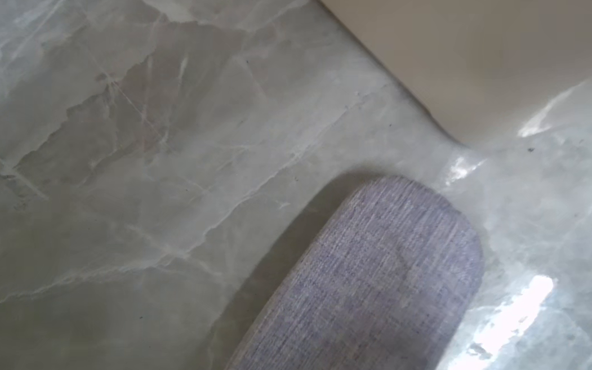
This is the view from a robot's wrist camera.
Query: Is the camera more than 100 mm away from the spot at (x=235, y=7)? Yes or no?
Result: yes
Query: Which is the more faraway one, the spot at (x=29, y=232) or the spot at (x=325, y=327)?
Result: spot at (x=29, y=232)
Query: For this image, determine the depth of the spot at (x=256, y=206). Measure in mm.
Result: 172
Query: Checking: how far is the spot at (x=114, y=360) from my camera right now? Measure in mm.
Result: 168
Query: Estimate the distance between the camera and the spot at (x=125, y=114). Measure in mm.
Result: 183
Query: Could you work out the distance between the spot at (x=256, y=206) and the spot at (x=114, y=360)? Measure in mm.
Result: 85
Query: Distance of the spot at (x=157, y=339) from the lens? Measure in mm.
Result: 168
Query: How long would a straight line from the spot at (x=325, y=327) to the spot at (x=29, y=232) be? Measure in mm.
Result: 137
